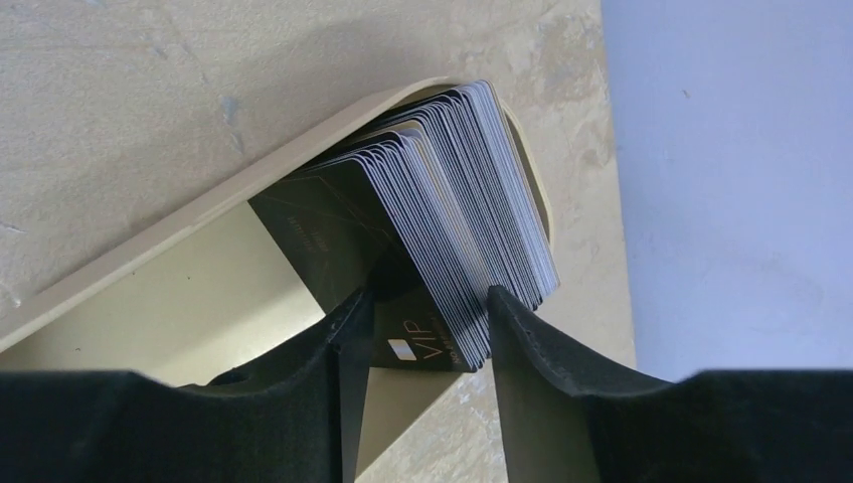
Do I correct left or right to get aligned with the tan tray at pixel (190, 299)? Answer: left
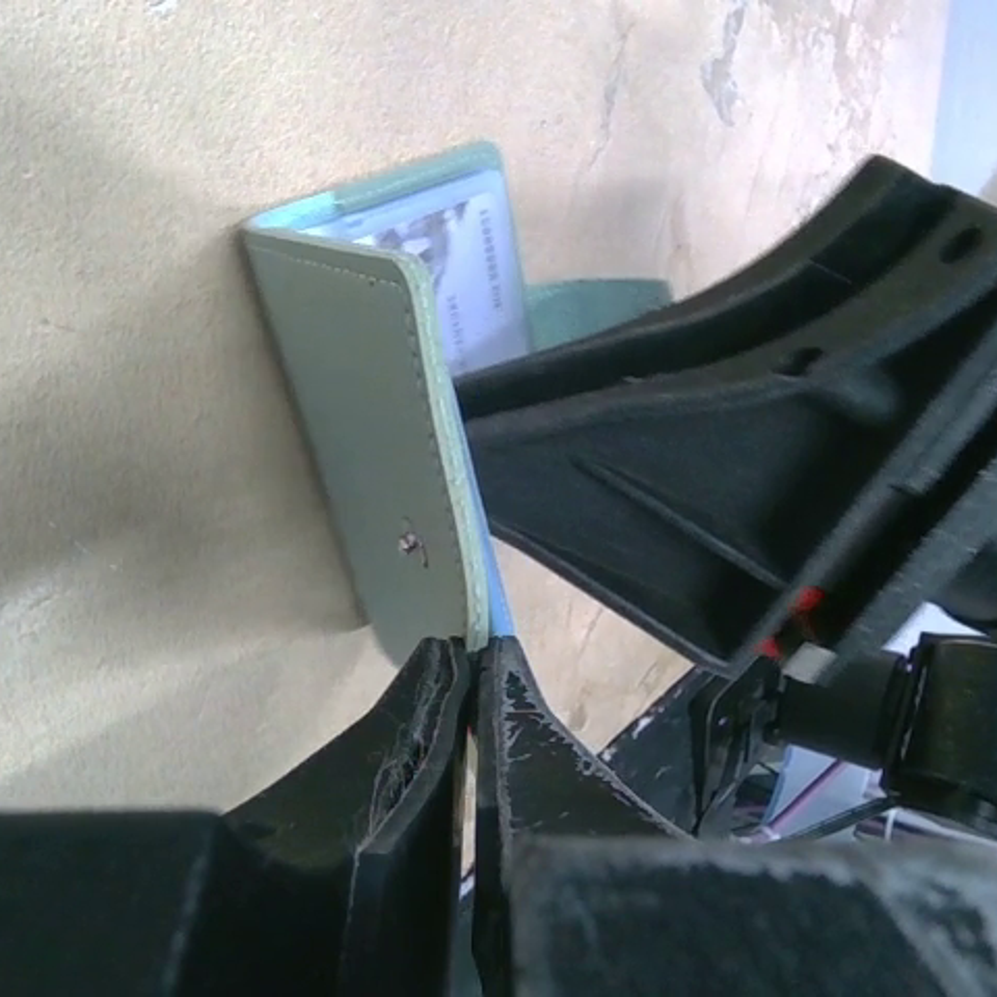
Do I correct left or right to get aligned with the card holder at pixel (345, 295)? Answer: left
